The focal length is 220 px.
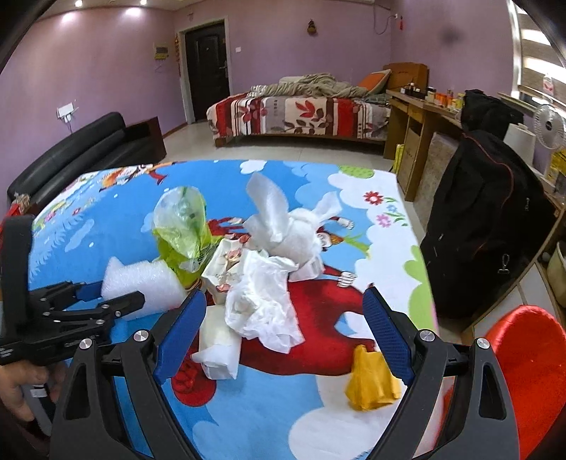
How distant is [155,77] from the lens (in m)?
2.374

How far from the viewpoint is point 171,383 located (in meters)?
0.146

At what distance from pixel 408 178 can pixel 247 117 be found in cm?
162.8

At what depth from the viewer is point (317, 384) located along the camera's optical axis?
5.99 inches

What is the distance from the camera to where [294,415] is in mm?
131

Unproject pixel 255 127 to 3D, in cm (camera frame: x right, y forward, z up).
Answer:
(-30.2, 204.0, 109.5)

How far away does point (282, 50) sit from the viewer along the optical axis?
251.3 cm

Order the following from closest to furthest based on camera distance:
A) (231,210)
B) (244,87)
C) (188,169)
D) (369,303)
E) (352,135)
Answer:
(369,303) < (231,210) < (188,169) < (352,135) < (244,87)

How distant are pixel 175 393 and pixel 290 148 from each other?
2.247m

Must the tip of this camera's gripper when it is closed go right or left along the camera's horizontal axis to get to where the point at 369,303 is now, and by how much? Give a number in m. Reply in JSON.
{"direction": "right", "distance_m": 0.043}

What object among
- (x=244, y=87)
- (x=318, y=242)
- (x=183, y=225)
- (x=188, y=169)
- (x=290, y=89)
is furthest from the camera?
(x=244, y=87)

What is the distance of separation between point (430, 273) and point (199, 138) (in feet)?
10.118

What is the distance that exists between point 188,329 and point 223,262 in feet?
0.456

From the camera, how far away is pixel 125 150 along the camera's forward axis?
65.43 inches

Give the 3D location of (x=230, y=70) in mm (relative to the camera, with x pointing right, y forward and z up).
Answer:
(-925, 2858, 2762)

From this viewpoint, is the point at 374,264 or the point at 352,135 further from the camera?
the point at 352,135

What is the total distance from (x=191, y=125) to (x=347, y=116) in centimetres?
311.9

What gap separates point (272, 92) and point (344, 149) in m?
1.046

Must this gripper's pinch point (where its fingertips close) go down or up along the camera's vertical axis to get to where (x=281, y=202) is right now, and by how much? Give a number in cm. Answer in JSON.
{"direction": "up", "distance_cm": 6.8}

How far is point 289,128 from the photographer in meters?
2.003

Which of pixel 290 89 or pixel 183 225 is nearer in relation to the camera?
pixel 183 225

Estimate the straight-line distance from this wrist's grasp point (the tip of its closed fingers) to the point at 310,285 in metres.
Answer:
0.109

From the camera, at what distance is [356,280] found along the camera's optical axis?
23.4cm

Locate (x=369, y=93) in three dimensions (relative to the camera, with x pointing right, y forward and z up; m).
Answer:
(1.048, 2.163, 1.748)

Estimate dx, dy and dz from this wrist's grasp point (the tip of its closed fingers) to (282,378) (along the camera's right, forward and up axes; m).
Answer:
(-0.003, 0.029, -0.088)

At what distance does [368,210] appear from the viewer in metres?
0.330

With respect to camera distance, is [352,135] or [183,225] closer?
[183,225]
